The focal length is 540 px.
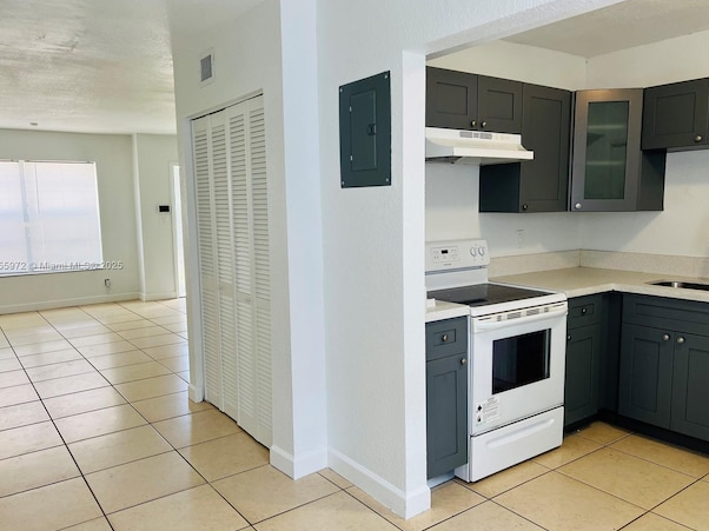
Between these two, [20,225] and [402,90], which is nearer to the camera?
[402,90]

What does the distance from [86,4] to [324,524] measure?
2.73 m

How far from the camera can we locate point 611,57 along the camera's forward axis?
3.84 m

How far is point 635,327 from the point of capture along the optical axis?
3186mm

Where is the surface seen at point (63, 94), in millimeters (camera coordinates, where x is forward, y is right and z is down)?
(4828, -2634, -1544)

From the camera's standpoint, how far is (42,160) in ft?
23.7

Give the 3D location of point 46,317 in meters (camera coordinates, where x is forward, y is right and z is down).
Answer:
(6.96, -4.02, 0.68)

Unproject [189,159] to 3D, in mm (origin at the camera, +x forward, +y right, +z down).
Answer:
(3660, -1131, -725)

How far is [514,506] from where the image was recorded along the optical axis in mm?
2470

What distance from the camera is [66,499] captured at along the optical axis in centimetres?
260

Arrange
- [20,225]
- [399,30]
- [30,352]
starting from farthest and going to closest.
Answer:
[20,225] → [30,352] → [399,30]

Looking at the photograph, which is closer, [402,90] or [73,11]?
[402,90]

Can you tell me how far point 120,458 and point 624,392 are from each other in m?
2.98

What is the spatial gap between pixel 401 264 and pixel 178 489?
1.60m

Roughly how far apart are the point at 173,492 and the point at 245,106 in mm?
2062

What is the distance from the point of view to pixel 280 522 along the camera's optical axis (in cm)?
238

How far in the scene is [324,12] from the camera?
2586 millimetres

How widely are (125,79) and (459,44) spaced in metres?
3.21

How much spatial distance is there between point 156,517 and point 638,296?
2837 mm

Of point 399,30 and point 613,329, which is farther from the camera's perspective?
point 613,329

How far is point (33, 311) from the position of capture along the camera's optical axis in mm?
7319

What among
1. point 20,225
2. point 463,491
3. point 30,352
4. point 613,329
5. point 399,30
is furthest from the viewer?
point 20,225

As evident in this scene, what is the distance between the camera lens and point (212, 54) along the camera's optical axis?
318 cm
